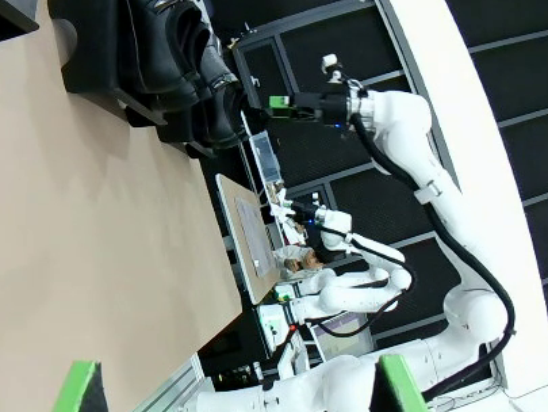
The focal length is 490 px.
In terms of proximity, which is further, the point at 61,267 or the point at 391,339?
the point at 391,339

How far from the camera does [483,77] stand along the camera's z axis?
4498 mm

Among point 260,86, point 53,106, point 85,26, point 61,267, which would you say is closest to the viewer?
point 61,267

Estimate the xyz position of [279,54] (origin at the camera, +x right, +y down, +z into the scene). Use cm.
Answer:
(6.9, -158.1, 498.6)

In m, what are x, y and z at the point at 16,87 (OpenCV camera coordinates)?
(-0.268, -0.128, 0.459)

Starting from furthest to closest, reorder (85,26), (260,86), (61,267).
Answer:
(260,86) > (85,26) > (61,267)

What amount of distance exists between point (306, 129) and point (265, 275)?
2620 millimetres

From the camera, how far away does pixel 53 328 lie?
1.325ft

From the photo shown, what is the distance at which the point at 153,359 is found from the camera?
1.960ft

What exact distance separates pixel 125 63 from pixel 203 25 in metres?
0.14

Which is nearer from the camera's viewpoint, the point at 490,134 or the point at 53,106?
the point at 53,106

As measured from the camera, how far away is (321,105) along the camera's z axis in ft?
3.34

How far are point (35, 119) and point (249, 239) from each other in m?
1.90

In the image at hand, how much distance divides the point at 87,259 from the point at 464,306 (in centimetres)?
74.8

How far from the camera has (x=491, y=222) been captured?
13.839ft

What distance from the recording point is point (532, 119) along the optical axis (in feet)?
14.40

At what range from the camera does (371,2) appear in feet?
16.26

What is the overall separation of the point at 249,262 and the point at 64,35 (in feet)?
5.42

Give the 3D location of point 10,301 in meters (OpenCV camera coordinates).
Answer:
(-0.214, 0.076, 0.354)

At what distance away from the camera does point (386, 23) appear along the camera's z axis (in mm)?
4890

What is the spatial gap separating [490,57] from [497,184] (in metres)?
1.33

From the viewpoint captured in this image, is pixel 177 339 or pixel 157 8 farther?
pixel 177 339

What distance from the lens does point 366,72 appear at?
4.87 meters
